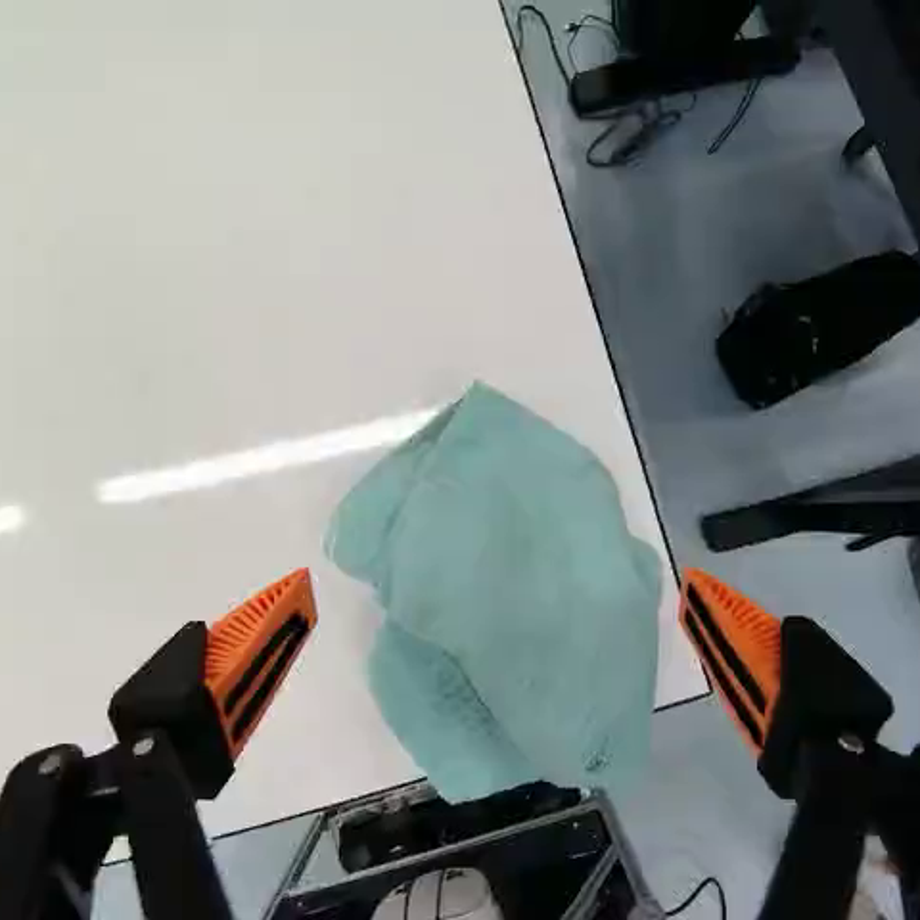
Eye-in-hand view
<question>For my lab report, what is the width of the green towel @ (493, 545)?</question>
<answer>16 centimetres</answer>
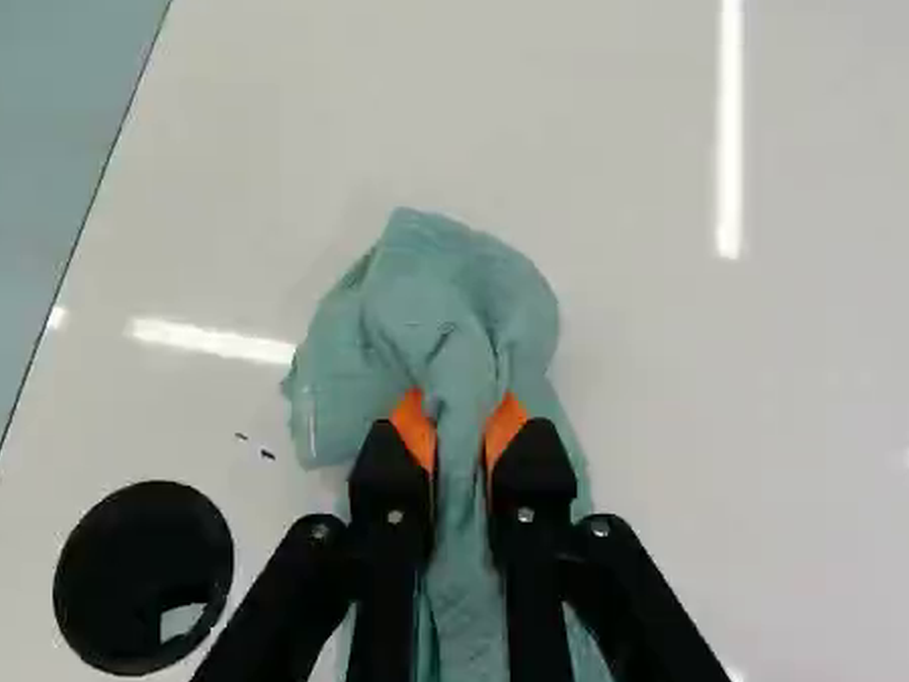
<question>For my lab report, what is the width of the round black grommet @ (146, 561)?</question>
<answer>9 centimetres</answer>
